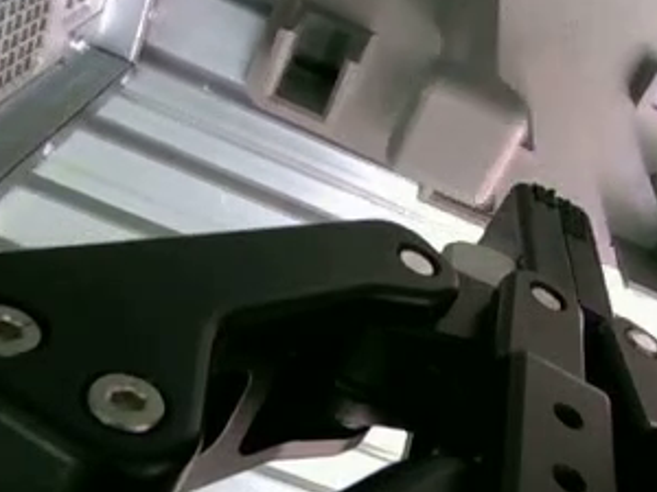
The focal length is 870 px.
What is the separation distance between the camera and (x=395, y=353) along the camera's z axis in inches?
4.41

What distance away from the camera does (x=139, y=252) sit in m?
0.097

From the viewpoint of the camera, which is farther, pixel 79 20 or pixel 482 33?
pixel 79 20

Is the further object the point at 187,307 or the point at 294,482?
the point at 294,482

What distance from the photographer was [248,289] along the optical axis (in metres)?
0.098

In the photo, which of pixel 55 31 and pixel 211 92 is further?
pixel 211 92

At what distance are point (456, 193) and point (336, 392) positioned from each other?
12.1 centimetres

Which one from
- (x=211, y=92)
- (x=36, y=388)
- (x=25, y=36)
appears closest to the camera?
(x=36, y=388)

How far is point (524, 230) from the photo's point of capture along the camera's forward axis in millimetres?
150

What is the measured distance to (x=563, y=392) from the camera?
0.095 m

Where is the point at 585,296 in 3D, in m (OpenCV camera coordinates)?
(0.040, 0.008, 0.132)

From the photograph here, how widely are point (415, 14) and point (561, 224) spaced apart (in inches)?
8.13

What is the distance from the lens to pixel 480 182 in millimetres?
220

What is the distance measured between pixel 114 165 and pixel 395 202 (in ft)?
0.409

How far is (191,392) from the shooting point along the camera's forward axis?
0.081m

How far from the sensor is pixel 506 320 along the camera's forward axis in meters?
0.111

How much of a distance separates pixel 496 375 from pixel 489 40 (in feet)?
0.558

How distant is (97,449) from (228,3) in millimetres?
309

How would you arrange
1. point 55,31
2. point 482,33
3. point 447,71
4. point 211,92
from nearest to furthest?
point 447,71 < point 482,33 < point 55,31 < point 211,92

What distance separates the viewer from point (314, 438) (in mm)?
111

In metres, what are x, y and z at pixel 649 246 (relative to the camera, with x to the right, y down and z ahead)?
(0.144, 0.000, 0.374)

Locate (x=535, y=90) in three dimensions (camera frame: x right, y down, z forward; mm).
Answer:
(84, -63, 347)

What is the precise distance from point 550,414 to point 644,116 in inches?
11.17
